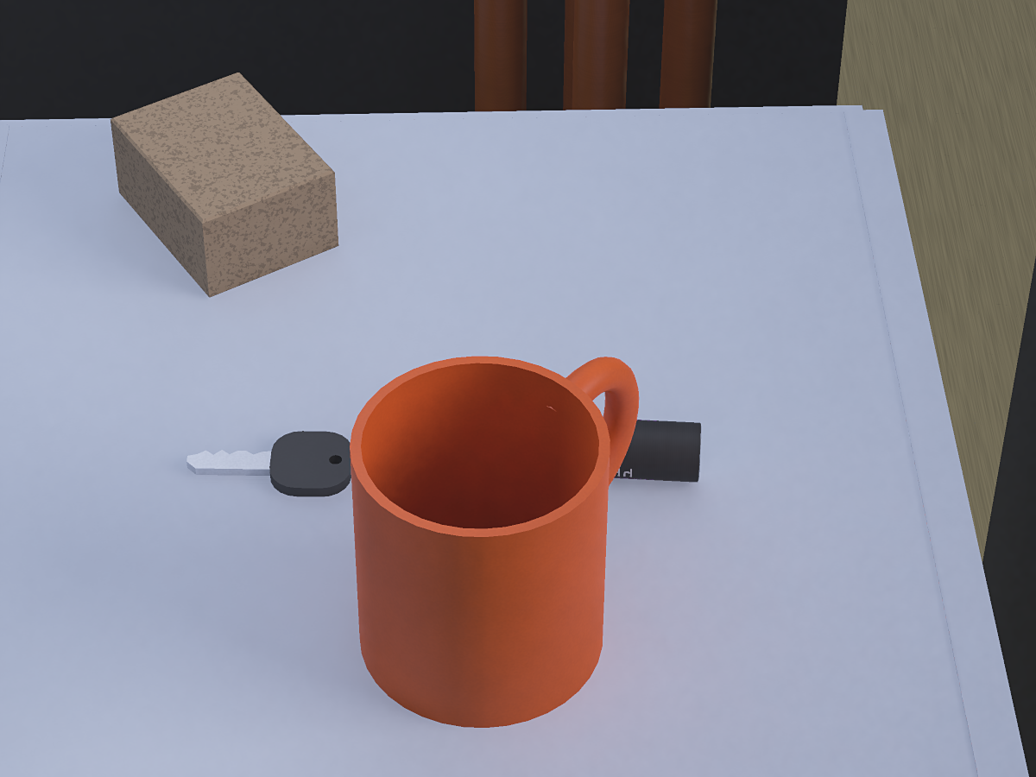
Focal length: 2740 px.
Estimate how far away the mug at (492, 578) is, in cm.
76.5
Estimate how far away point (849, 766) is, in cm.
75.8
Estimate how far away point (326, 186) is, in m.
0.90
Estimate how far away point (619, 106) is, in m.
1.35
